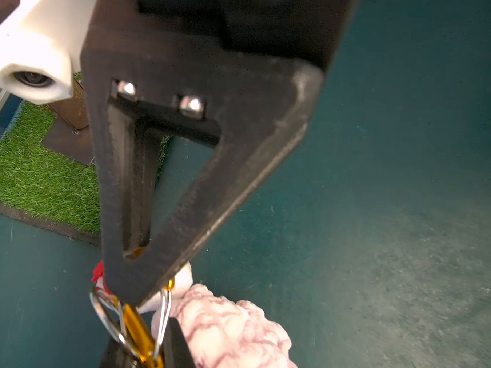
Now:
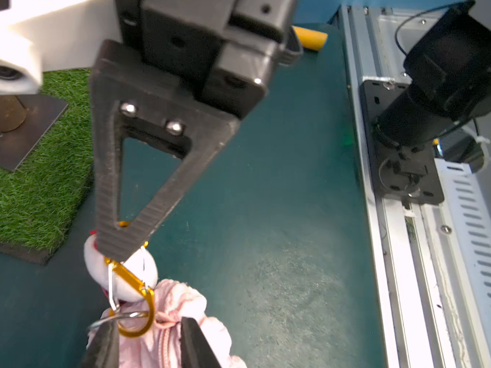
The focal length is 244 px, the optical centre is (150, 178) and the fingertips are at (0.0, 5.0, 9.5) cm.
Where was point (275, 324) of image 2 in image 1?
[409, 340]
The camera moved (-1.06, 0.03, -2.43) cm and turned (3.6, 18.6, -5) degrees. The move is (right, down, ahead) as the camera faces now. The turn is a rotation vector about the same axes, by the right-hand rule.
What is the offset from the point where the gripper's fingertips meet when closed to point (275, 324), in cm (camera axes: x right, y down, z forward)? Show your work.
Match in image 1: (409, 340)
Lens distortion: small, but non-square pixels can throw off triangulation
Estimated depth ≈ 25.2 cm
Right of the camera ≈ 12.9 cm
Down from the camera ≈ 14.1 cm
From the fingertips = (right, down, depth) − fingertips = (12.9, 14.1, 25.2) − (0.0, 5.0, 9.5) = (12.9, 9.1, 15.7) cm
Would the fingertips close on that exact spot? no
